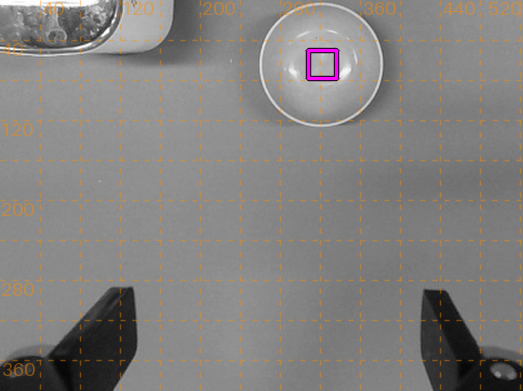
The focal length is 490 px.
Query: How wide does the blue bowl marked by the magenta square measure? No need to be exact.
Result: 141mm.
